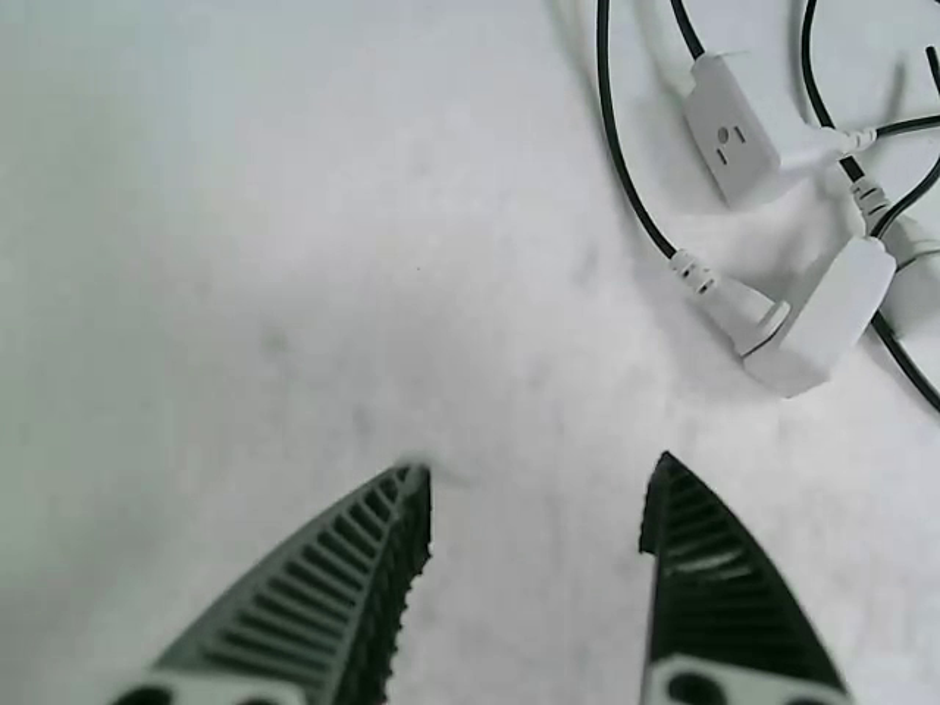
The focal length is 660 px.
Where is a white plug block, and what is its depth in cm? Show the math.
Position in the image: (758, 147)
Opposite edges: (737, 53), (805, 175)
Size in the image = √((805 − 737)² + (175 − 53)²) = 140 px
Physical size ≈ 4.2 cm
Distance from the camera = focal length × physical size ÷ size in the image = 660 × 4.2 ÷ 140 = 19.8 cm
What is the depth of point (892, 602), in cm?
19.5
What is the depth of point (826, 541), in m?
0.195
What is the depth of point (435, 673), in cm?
16.5
